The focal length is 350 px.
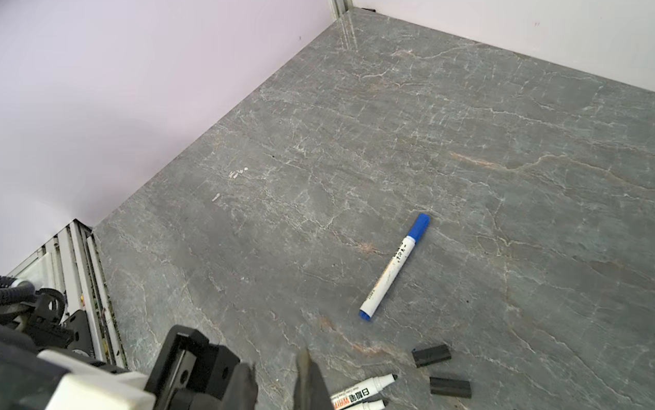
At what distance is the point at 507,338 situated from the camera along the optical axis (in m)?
0.372

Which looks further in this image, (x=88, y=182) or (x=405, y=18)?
(x=405, y=18)

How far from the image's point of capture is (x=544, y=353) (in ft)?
1.180

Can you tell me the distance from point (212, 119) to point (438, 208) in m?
0.484

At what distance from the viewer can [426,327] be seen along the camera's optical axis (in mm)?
393

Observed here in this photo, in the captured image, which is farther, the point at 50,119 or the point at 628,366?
the point at 50,119

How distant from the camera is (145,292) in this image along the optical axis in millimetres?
508

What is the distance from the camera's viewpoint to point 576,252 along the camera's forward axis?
15.64 inches

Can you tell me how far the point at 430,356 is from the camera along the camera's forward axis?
0.368 meters

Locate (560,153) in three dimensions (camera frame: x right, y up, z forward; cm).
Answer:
(26.8, 5.9, 45.6)

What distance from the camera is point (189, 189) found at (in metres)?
0.599

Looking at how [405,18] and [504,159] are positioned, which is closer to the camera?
[504,159]

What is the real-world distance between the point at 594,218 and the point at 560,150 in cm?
8.8

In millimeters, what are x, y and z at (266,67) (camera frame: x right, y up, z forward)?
(-134, 280, 725)

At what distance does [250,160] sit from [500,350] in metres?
0.425

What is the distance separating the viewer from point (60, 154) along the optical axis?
55.1 cm

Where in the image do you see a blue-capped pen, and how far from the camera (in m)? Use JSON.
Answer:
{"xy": [394, 269], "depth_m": 0.420}

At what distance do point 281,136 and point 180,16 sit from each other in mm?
270
